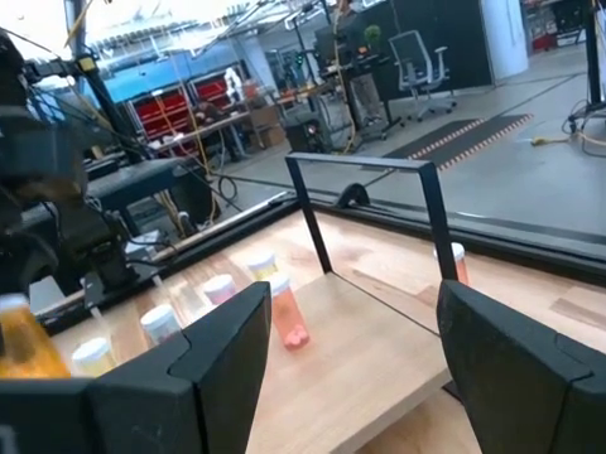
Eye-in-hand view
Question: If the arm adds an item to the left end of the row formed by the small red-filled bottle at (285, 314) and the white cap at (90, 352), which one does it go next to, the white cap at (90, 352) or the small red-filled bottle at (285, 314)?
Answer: the white cap

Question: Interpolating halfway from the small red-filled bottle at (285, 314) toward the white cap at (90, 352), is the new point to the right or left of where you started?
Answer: left

